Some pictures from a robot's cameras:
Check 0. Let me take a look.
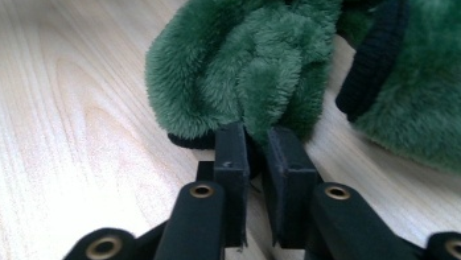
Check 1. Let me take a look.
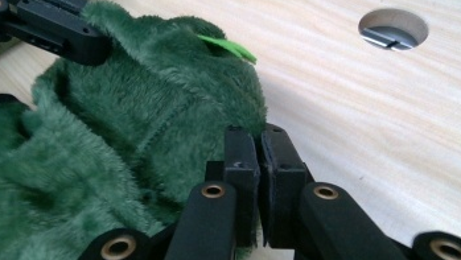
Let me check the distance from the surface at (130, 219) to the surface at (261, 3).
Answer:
I get 9.0 in.
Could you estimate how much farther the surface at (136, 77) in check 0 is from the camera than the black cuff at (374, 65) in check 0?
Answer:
The surface at (136, 77) in check 0 is 2.1 in farther back.
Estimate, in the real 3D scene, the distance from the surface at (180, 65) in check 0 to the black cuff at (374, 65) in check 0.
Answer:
Around 2.7 in, point to point.
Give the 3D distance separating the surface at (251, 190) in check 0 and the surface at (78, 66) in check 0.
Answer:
The distance is about 4.7 in.
